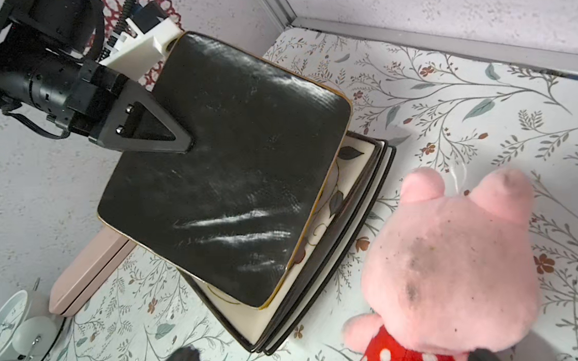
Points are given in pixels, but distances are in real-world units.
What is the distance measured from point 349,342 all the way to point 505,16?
35.3cm

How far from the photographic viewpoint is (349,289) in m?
0.320

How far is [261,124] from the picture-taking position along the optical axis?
338 mm

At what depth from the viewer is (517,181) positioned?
19.9cm

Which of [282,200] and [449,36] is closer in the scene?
[282,200]

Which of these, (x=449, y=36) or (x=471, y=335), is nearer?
(x=471, y=335)

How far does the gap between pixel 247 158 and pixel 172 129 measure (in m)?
0.084

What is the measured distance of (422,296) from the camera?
19.8 centimetres

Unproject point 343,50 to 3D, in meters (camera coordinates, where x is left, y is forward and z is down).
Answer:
(-0.087, 0.525, -0.188)

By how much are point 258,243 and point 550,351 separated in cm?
23.3

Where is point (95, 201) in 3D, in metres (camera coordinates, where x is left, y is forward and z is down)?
(0.362, 0.720, 0.036)

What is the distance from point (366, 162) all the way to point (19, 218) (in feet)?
2.101

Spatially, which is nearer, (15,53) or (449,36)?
(15,53)

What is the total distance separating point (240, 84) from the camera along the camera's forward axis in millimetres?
349

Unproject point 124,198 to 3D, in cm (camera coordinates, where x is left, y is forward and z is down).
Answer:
(16.1, 37.5, 1.7)

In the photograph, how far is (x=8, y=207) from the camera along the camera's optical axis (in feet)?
2.156

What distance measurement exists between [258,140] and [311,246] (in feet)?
0.346

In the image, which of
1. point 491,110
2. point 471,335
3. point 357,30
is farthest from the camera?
point 357,30

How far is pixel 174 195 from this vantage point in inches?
14.19

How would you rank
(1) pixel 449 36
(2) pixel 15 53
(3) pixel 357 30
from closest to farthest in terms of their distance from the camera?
(2) pixel 15 53 < (1) pixel 449 36 < (3) pixel 357 30

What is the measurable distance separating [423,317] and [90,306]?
21.63 inches

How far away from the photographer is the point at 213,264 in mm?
337

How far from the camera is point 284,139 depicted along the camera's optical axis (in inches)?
12.92
